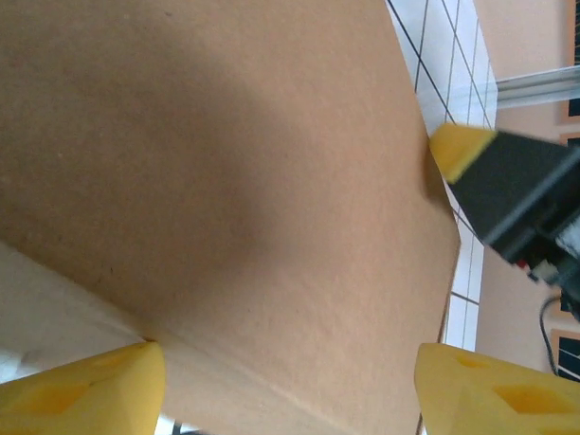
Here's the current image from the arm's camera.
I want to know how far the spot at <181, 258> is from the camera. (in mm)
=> 94 mm
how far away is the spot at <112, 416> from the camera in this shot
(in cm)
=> 6.6 cm
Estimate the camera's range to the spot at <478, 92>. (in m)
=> 0.563 m
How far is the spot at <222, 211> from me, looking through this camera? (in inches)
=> 4.1 in
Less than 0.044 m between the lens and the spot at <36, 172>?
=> No
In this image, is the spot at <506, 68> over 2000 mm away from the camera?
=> No
